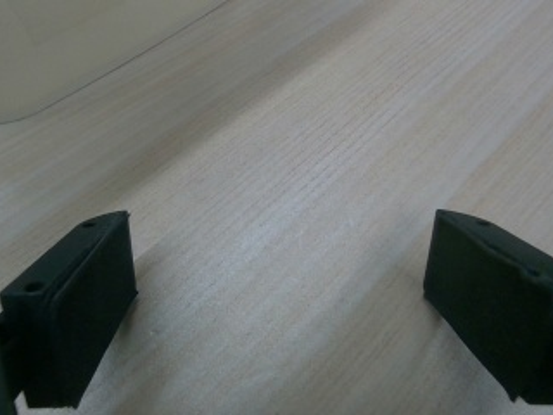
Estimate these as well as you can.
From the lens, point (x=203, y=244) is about 111 mm away.
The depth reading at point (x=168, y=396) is 91 mm.
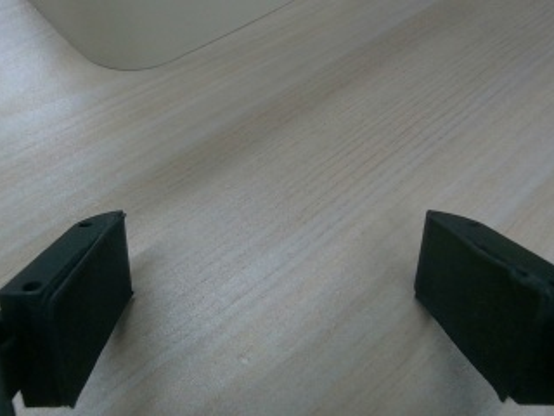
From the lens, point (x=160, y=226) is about 112 mm away.
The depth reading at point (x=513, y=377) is 68 mm.
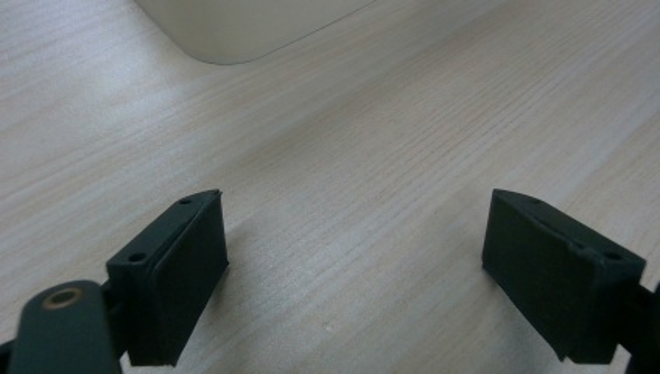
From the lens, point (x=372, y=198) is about 116 mm away.
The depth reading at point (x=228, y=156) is 123 mm.
